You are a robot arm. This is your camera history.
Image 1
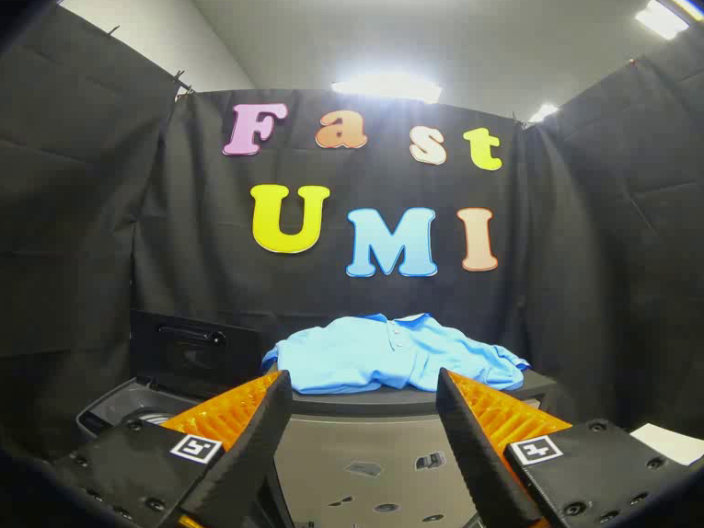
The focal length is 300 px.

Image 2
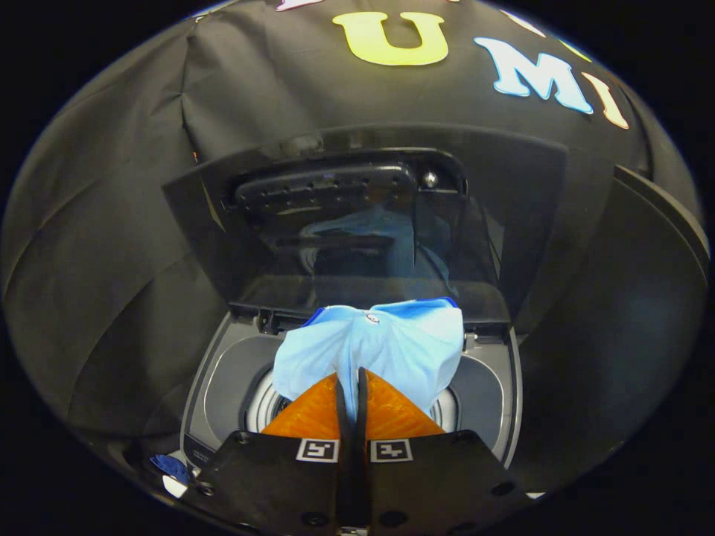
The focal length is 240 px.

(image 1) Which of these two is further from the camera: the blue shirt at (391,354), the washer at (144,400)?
the washer
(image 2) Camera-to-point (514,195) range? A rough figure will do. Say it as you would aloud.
fifteen centimetres
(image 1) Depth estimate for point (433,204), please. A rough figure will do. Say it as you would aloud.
one hundred eighteen centimetres
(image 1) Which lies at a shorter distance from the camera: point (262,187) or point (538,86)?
point (262,187)
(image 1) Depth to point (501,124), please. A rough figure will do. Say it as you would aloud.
one hundred twenty-one centimetres
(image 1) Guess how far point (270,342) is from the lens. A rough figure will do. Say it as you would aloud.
one hundred nine centimetres
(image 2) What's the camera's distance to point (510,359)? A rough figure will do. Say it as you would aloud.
twenty centimetres
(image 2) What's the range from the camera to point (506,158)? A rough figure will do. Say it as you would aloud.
thirteen centimetres
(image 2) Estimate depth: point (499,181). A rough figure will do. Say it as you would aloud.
fifteen centimetres
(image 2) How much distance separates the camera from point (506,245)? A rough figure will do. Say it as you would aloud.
eighteen centimetres
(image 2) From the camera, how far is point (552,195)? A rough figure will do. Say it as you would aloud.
thirteen centimetres
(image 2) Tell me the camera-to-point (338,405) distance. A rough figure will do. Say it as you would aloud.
nine centimetres
